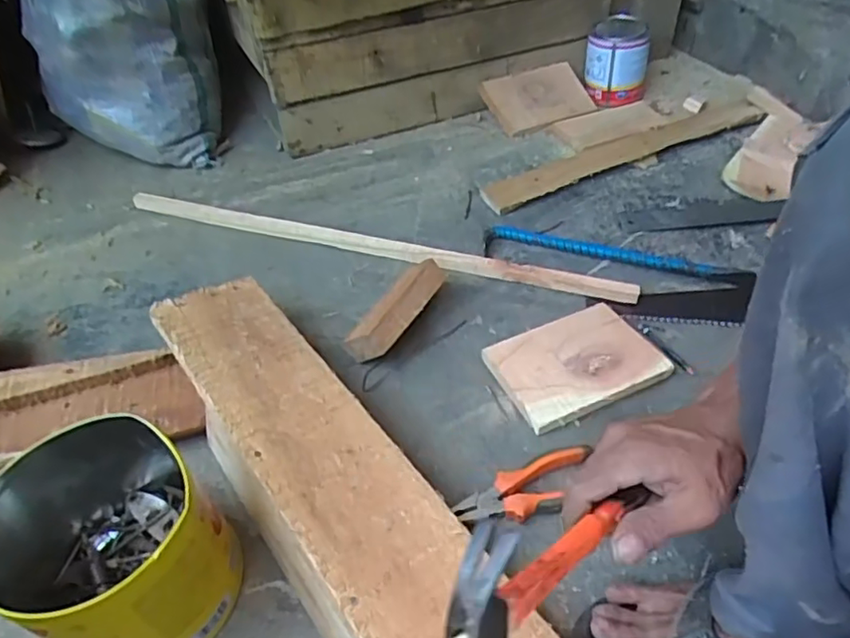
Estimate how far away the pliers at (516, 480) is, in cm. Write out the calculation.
Edge pixels: (452, 509), (588, 456)
Real size parallel to the image plane ~ 14.1 cm
Size in pixels = sqrt((588 - 452)**2 + (509 - 456)**2) = 146 px
Focal length ~ 590 px
Depth = focal length * real size / size in pixels = 590 * 14.1 / 146 = 57.0 cm
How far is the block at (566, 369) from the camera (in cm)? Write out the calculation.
Edge pixels: (507, 395), (643, 334)
Real size parallel to the image plane ~ 17.2 cm
Size in pixels = sqrt((643 - 507)**2 + (395 - 334)**2) = 149 px
Depth = focal length * real size / size in pixels = 590 * 17.2 / 149 = 68.1 cm
